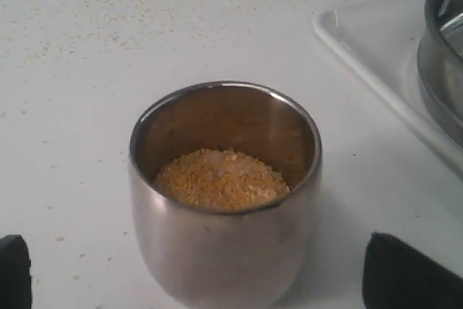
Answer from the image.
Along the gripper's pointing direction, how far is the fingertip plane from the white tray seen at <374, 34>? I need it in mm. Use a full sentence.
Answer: The white tray seen at <374, 34> lies ahead of the gripper tips, along the gripper axis, by 238 millimetres.
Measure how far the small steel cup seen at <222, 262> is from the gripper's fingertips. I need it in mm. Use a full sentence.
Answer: The small steel cup seen at <222, 262> lies roughly 34 millimetres from the fingertips.
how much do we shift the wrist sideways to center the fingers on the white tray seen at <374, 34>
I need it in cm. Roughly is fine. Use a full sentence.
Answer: The TCP must translate sideways to align with the white tray seen at <374, 34>, by 13 centimetres right.
